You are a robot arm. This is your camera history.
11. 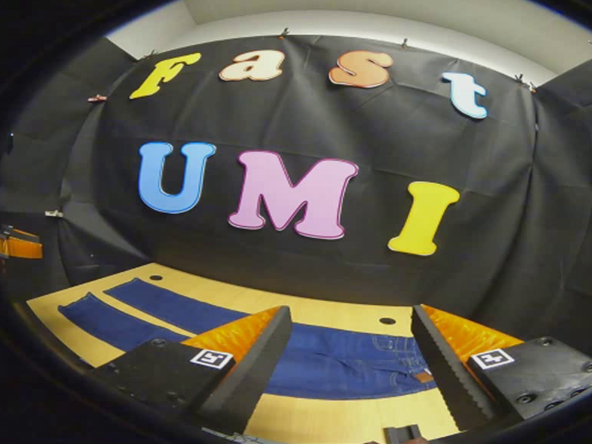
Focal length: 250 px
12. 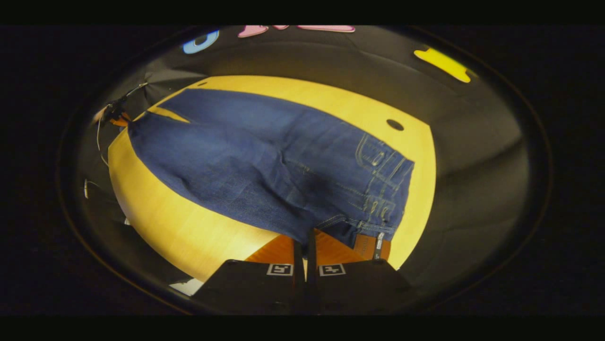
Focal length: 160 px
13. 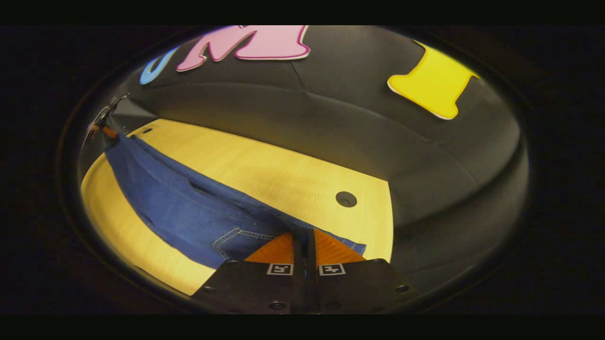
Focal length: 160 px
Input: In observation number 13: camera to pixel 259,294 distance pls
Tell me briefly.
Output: Pixel 259,294 has a depth from the camera of 51 millimetres.
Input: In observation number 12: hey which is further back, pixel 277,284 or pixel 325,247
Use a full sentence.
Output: Between pixel 277,284 and pixel 325,247, the object deeper in the scene is pixel 325,247.
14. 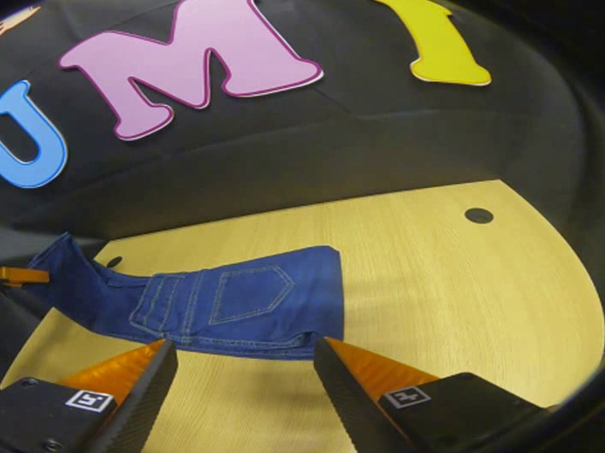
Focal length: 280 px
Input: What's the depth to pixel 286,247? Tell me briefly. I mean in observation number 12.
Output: In camera coordinates, pixel 286,247 has a depth of 110 millimetres.
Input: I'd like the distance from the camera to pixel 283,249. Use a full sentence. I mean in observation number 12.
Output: As far as I can tell, pixel 283,249 is 106 millimetres from the camera.
